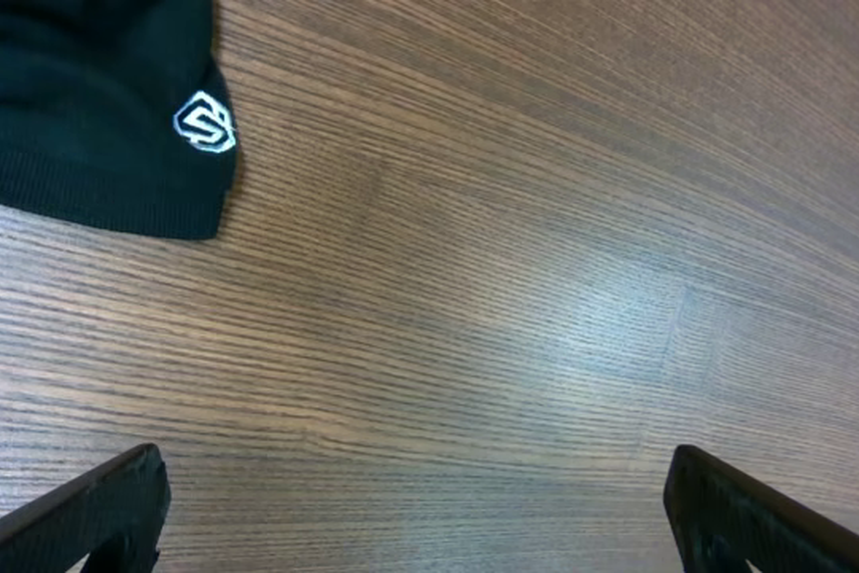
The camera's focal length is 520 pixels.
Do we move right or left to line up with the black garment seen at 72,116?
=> left
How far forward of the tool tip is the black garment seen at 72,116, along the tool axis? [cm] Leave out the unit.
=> 6.0
